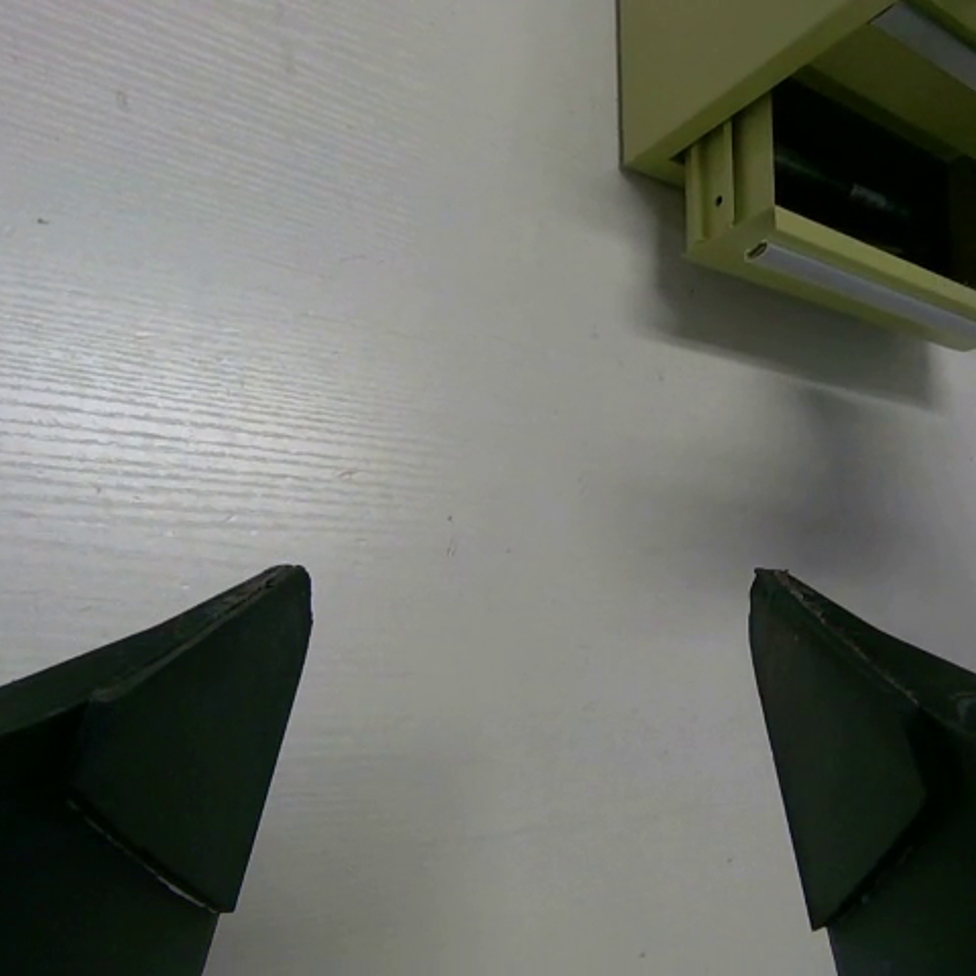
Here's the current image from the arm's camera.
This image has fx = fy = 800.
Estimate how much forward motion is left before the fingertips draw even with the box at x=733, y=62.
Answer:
261mm
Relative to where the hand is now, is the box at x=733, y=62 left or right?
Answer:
Right
